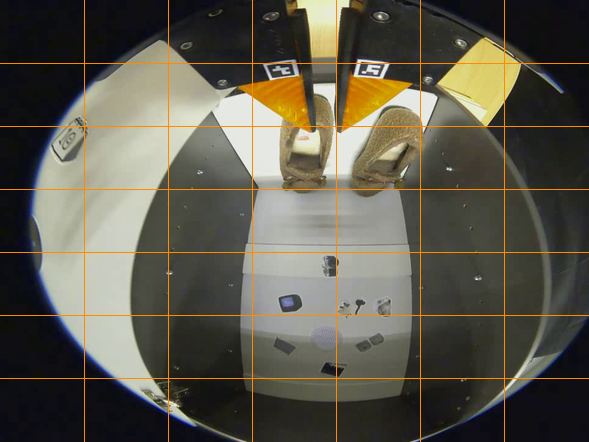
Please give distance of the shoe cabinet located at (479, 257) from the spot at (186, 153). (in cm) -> About 39.4 centimetres.
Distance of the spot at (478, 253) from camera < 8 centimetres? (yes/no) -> No.
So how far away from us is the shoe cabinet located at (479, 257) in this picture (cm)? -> About 14.7 centimetres.
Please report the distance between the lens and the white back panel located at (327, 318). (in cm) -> About 35.3 centimetres.
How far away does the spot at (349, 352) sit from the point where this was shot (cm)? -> About 31.2 centimetres.
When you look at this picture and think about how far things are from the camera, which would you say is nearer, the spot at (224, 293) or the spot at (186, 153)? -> The spot at (186, 153).
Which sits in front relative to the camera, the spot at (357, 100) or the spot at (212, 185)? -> The spot at (357, 100).
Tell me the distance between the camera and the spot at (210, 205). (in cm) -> About 30.9 centimetres.
